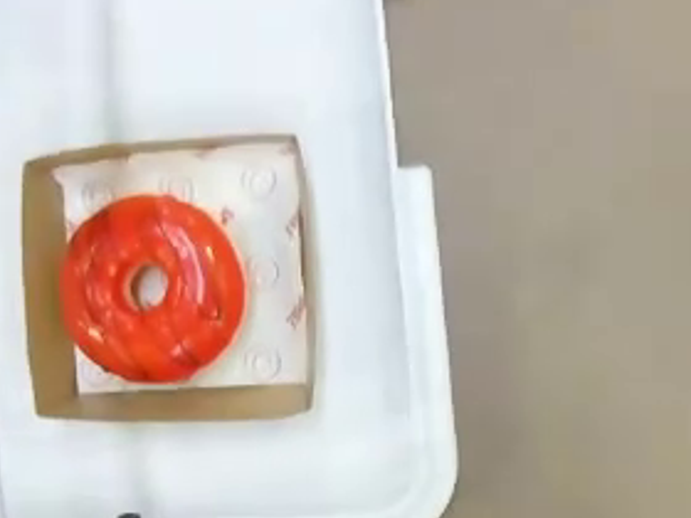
which is tinier in reality, the red donut seen at (159, 341) or the paper-lined brown box seen at (240, 181)?
The red donut
What 3D move in camera directions (left/right, up/down, forward/back) takes the paper-lined brown box seen at (240, 181) to the position of the red donut seen at (159, 341)? In centimeters, please.
3.5 cm to the left / 7.8 cm down / 2.5 cm back
